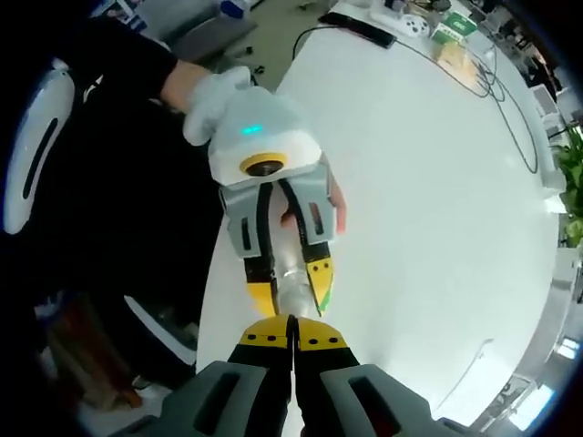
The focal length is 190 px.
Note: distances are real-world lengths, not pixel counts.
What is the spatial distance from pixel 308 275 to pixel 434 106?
1.108 ft

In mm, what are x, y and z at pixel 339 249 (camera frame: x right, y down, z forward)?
(46, 28, 221)

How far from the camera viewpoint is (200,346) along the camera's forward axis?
0.713 ft

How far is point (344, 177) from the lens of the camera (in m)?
0.22

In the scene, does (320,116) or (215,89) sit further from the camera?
(320,116)

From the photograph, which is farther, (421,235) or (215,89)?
(421,235)

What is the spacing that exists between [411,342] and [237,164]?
318 mm

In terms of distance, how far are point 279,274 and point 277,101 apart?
183 millimetres

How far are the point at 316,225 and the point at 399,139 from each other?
0.19 meters

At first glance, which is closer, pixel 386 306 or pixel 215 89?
pixel 215 89

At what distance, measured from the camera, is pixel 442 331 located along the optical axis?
0.22 meters

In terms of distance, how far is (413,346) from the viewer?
8.62 inches

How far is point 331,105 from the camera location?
0.22 metres

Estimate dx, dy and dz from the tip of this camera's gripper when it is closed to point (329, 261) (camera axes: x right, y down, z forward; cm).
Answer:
(1.2, -2.6, 2.5)

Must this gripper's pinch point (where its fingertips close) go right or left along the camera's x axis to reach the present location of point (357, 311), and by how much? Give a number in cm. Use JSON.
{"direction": "right", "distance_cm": 6.1}

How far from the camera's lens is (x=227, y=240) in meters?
0.22

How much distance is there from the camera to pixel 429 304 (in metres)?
0.22

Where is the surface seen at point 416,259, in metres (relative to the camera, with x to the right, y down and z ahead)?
(0.155, 0.045, 0.221)

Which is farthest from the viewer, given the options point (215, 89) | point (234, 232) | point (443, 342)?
point (443, 342)

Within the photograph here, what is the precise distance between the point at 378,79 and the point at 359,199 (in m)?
0.21

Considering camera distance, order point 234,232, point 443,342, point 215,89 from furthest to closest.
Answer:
point 443,342 > point 234,232 > point 215,89

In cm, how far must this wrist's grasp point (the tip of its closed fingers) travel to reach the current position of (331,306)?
10.6

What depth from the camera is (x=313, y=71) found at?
22.4cm

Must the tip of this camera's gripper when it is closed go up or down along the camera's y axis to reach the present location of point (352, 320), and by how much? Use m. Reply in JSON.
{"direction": "down", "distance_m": 0.067}

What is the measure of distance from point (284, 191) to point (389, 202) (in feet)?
0.46

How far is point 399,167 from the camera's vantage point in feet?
0.73

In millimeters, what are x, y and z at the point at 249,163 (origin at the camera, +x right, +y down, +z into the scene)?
(-27, -33, 96)
